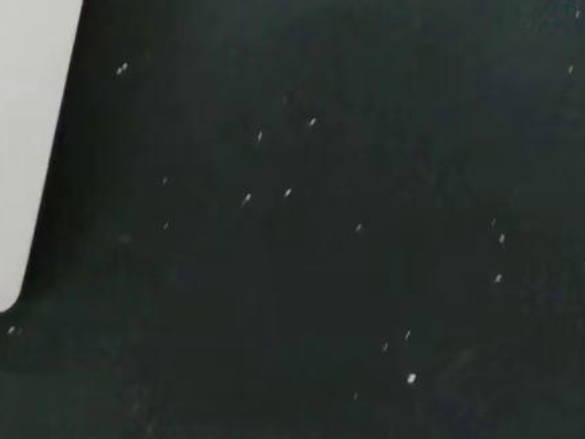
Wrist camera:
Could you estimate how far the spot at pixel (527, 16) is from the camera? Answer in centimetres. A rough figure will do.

~23cm

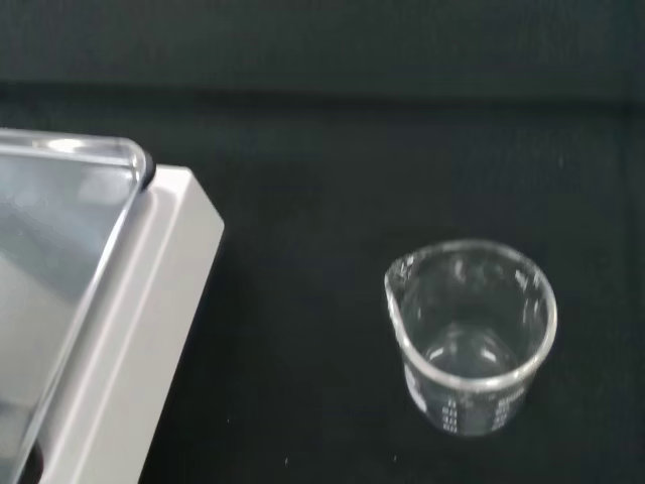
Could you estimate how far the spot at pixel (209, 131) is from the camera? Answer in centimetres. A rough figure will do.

~37cm

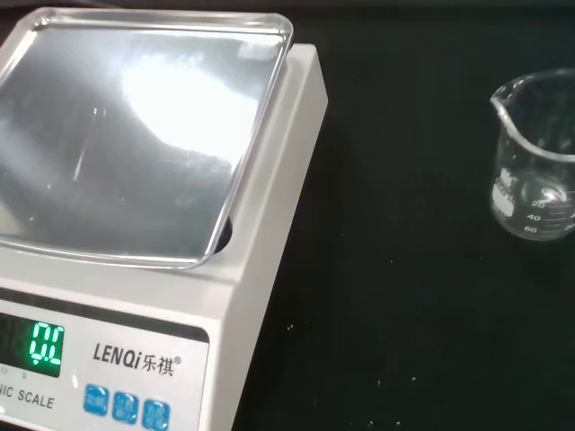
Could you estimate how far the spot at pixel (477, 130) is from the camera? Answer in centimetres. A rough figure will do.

~34cm

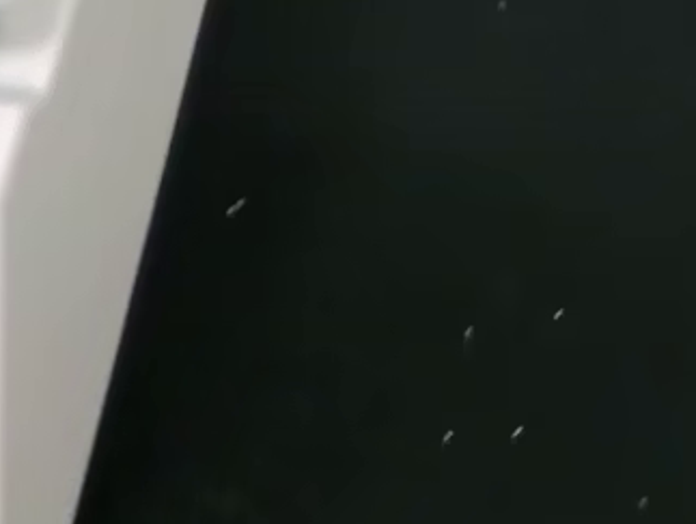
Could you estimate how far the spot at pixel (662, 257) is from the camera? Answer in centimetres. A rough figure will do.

~24cm

